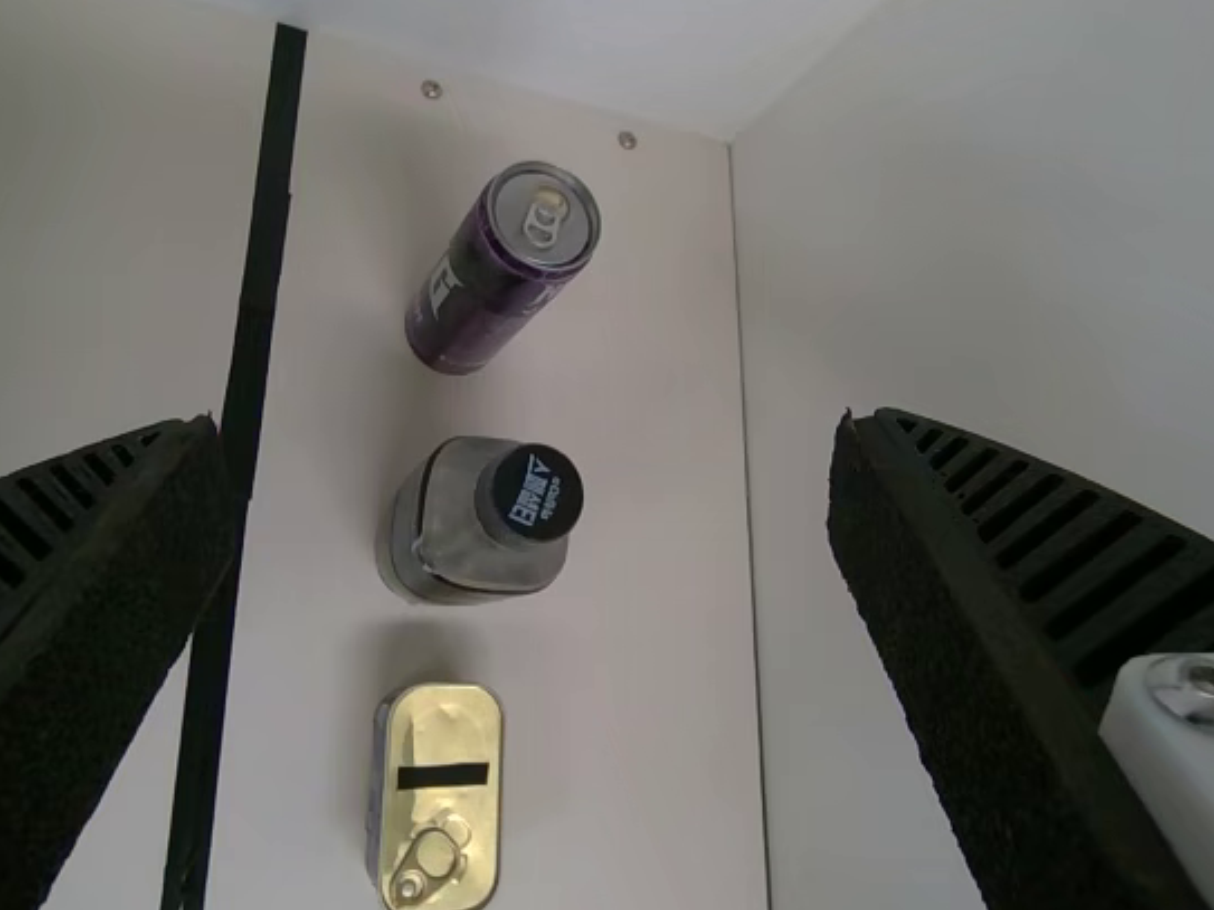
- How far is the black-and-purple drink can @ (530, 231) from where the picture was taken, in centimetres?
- 38.9 cm
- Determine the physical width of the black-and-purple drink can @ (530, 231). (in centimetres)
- 5.3 cm
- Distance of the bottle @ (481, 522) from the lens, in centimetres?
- 33.8 cm
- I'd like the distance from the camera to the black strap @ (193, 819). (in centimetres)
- 39.8 cm
